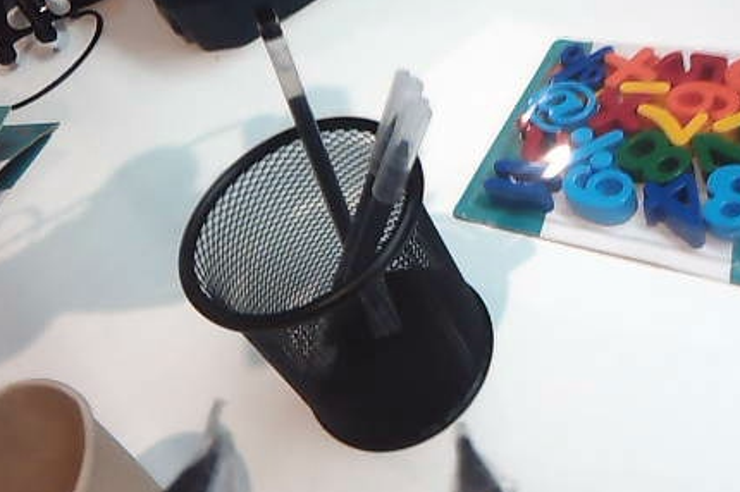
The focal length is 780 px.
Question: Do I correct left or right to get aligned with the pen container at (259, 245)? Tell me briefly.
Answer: The pen container at (259, 245) lies to the gripper's left.

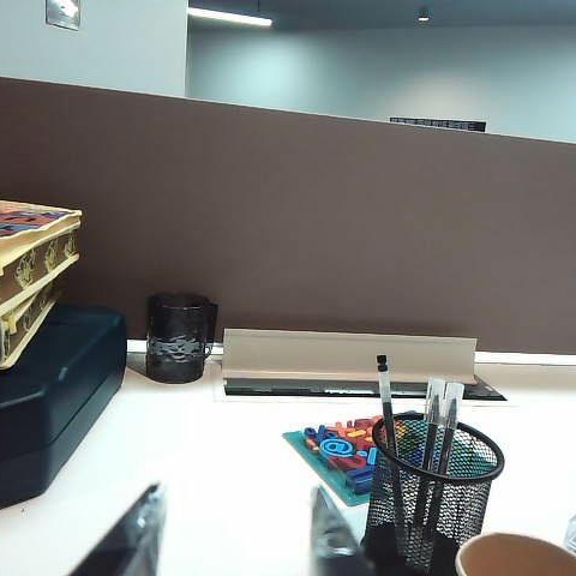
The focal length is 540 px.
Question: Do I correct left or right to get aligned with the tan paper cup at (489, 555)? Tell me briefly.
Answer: The tan paper cup at (489, 555) lies to the gripper's right.

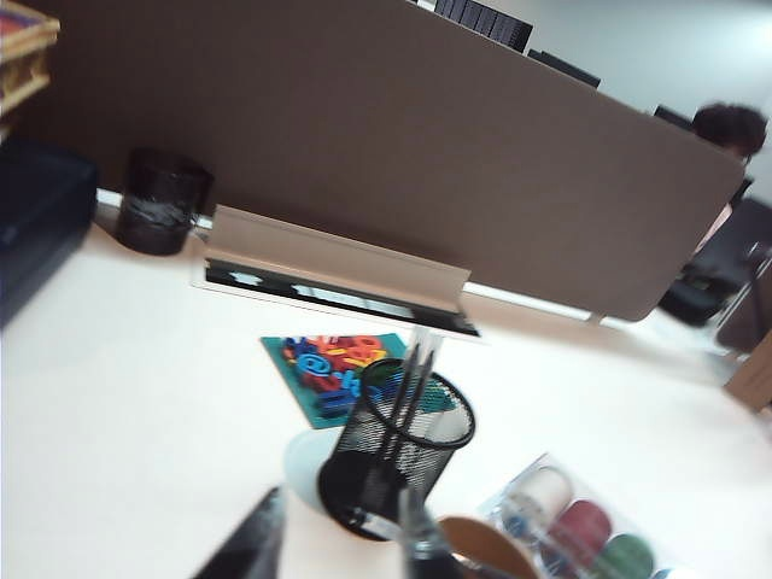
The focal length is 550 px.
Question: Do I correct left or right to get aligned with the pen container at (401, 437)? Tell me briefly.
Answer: The pen container at (401, 437) lies to the gripper's right.

